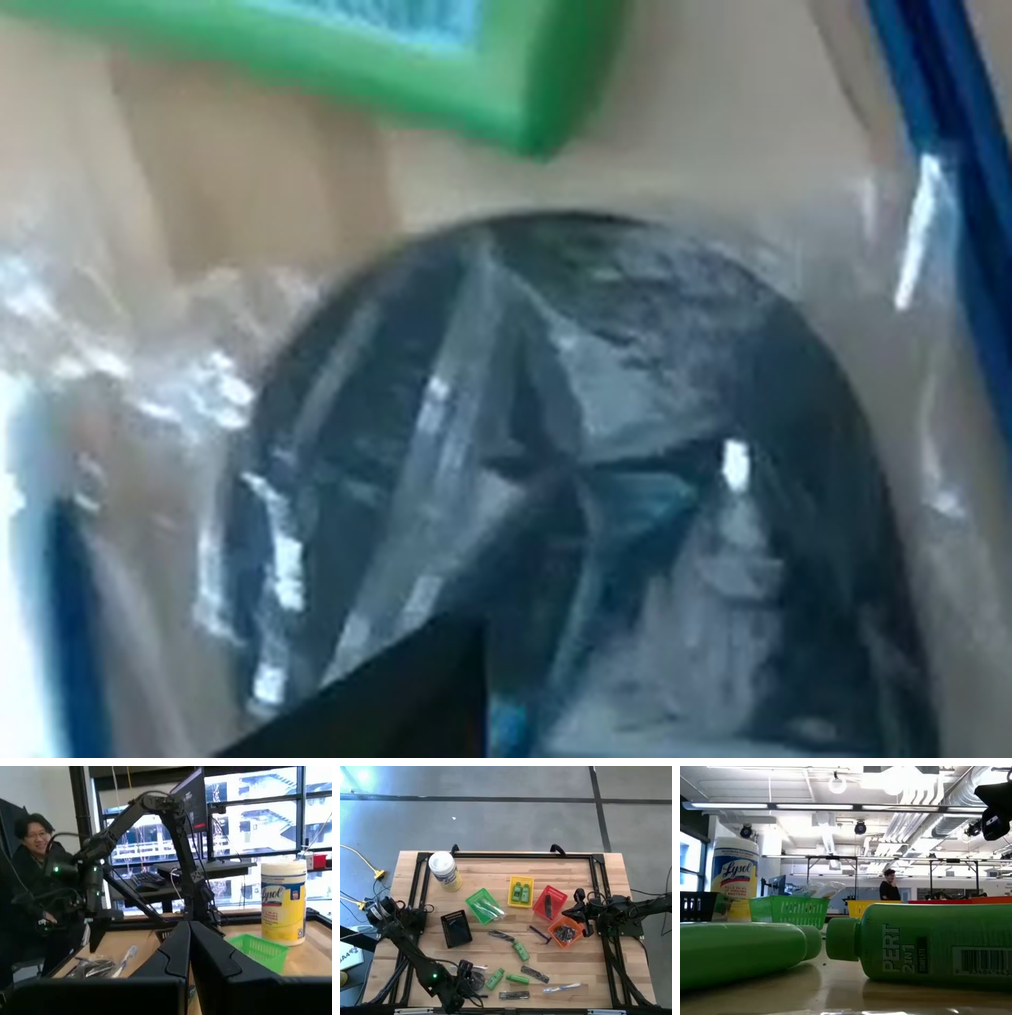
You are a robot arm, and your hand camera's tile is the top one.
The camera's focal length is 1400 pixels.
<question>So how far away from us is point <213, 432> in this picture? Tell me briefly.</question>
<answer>177mm, roughly.</answer>
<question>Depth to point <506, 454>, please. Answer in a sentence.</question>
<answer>It's 154mm away.</answer>
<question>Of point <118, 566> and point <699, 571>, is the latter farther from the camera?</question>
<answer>nope</answer>
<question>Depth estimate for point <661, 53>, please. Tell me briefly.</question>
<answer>Estimated at 173mm.</answer>
